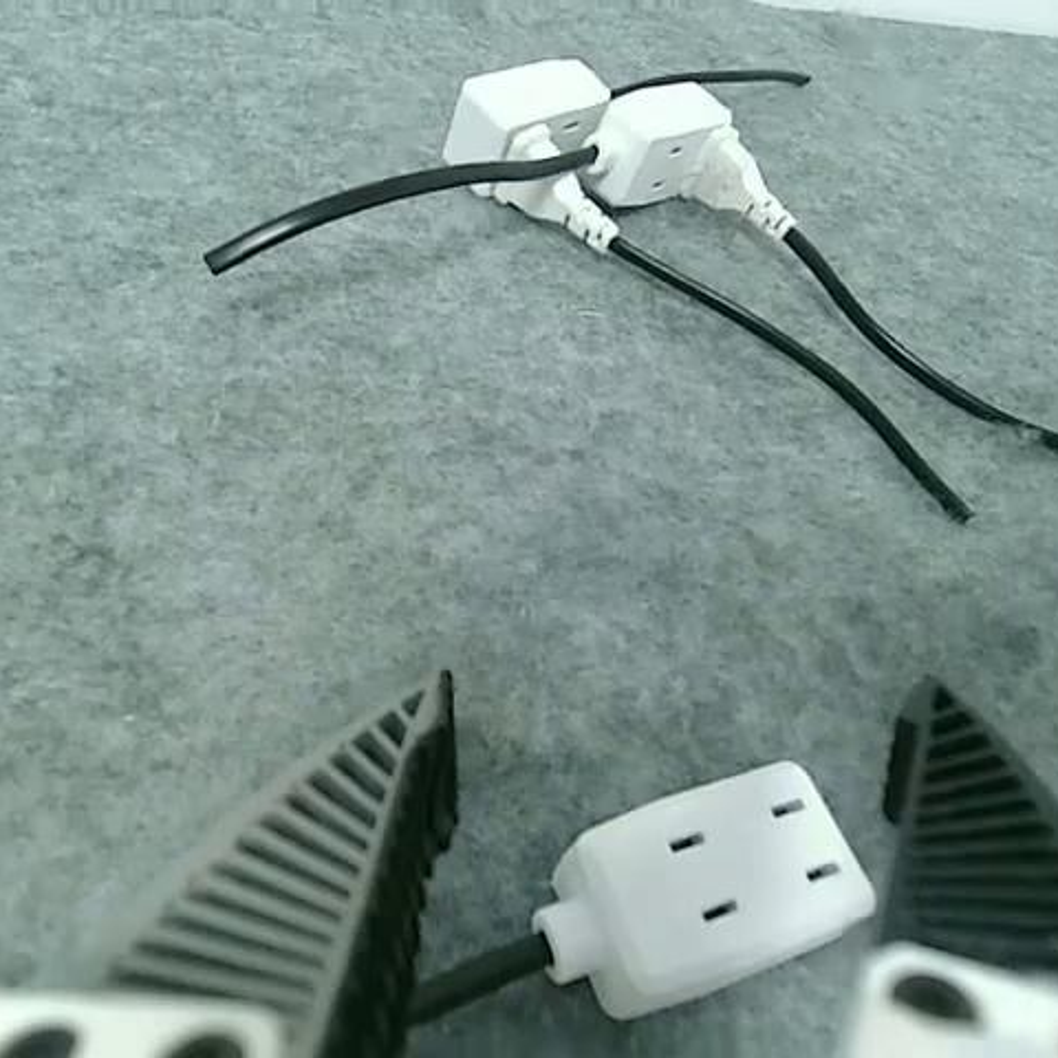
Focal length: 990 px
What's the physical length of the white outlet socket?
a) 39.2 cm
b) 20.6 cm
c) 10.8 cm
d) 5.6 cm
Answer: d
